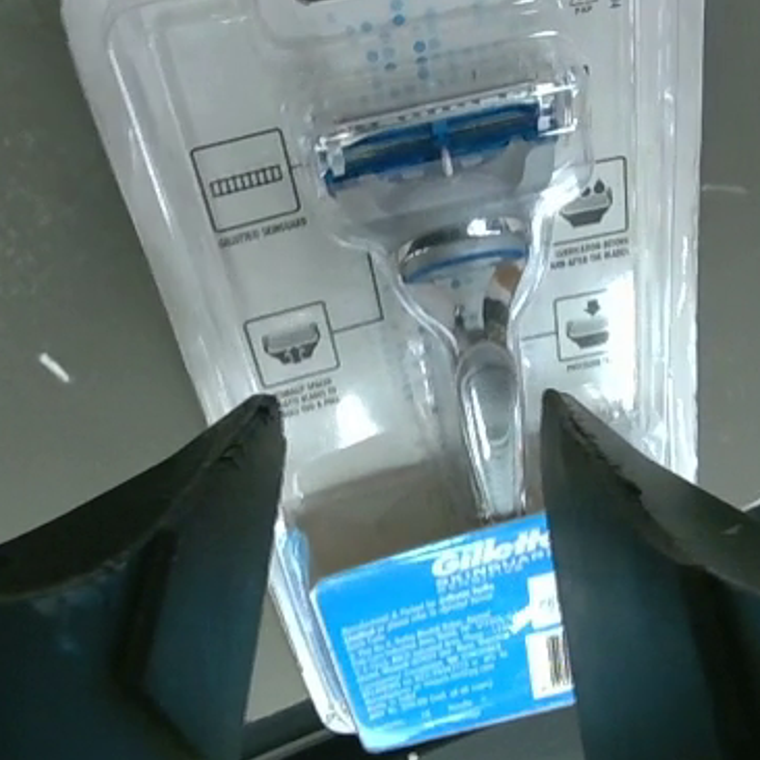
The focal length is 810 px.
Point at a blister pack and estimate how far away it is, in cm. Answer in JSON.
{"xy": [414, 192], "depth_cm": 14.2}
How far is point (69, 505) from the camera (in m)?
0.173
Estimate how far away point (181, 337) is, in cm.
15.6
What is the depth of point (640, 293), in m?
0.167
